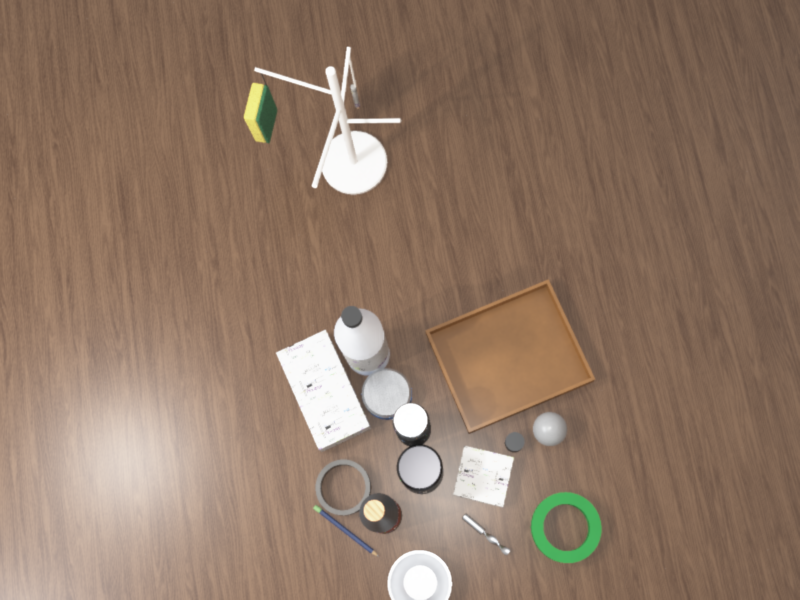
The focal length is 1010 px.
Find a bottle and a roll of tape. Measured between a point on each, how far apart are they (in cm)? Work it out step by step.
Bottle: pixel (380, 513), depth ≈ 147.9 cm
Roll of tape: pixel (591, 523), depth ≈ 166.1 cm
Offset in the image plane ≈ 34.7 cm
Depth offset = 166.1 − 147.9 = 18.2 cm
Distance = √(offset in the image plane² + depth offset²) = √(34.7² + 18.2²) = 39.2 cm
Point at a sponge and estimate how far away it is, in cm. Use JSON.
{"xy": [261, 113], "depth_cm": 158.5}
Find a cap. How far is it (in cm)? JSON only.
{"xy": [514, 442], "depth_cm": 169.7}
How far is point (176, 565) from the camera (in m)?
1.703
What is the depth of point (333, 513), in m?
1.686
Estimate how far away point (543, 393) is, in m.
1.737
